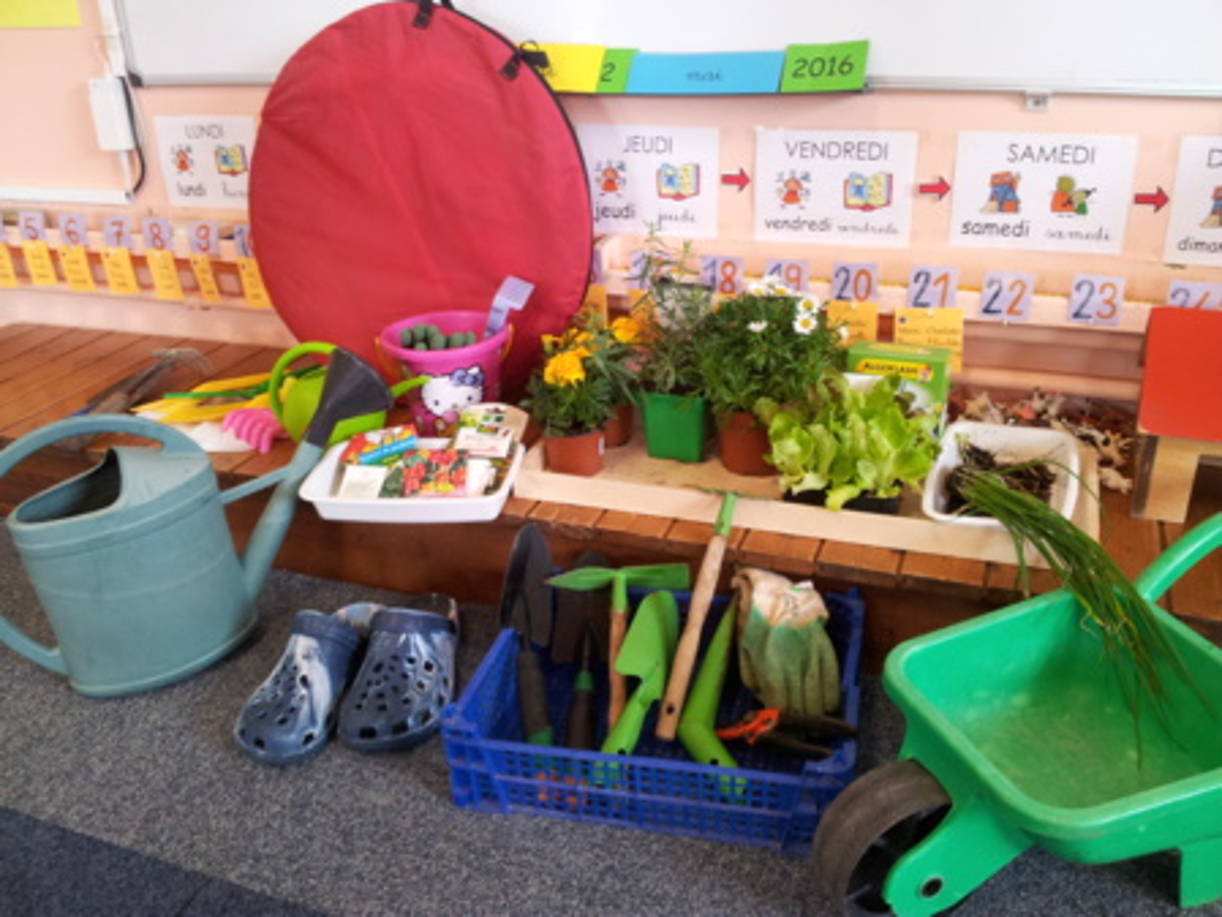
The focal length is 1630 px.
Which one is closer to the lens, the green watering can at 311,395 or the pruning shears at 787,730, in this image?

The pruning shears.

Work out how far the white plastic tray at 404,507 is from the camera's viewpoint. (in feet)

Roughly 7.7 ft.

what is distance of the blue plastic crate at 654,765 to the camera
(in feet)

Roughly 6.7 ft.

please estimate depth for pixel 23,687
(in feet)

Roughly 8.0 ft.

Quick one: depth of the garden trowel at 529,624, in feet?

Roughly 7.6 ft.

